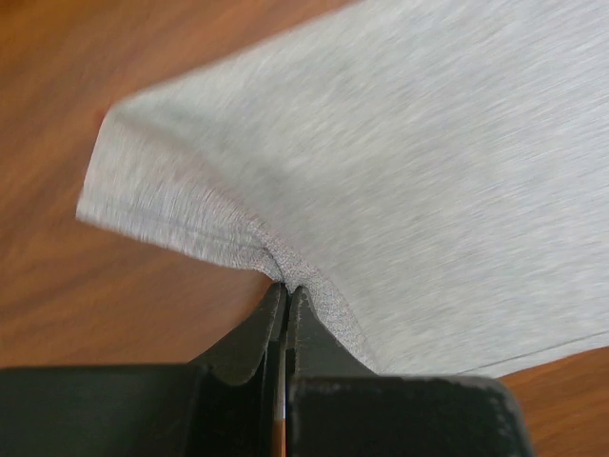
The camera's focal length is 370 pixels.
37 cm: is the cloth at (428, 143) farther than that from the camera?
no

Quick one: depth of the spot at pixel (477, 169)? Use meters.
roughly 0.210 m

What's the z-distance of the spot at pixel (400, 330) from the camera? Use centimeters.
roughly 23.8 cm

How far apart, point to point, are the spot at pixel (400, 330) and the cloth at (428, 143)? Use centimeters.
roughly 11.8 cm

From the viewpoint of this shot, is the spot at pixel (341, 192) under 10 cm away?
no

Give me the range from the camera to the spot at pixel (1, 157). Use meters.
roughly 0.209 m

